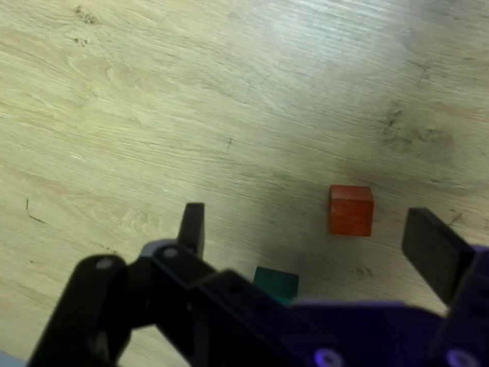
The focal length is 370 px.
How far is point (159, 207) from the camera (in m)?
0.445
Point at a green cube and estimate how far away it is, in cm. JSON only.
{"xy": [277, 282], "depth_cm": 41.4}
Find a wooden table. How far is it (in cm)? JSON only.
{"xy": [51, 128], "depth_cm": 44.7}
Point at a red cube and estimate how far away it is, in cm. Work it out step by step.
Position in the image: (351, 211)
Endpoints: (328, 209), (373, 211)
Apparent size = sqrt((373 - 328)^2 + (211 - 209)^2) = 45 px
Actual size ≈ 4.1 cm
Depth = focal length * actual size / apparent size = 370 * 4.1 / 45 = 33.7 cm
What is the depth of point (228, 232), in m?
0.433
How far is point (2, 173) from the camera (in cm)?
48.5
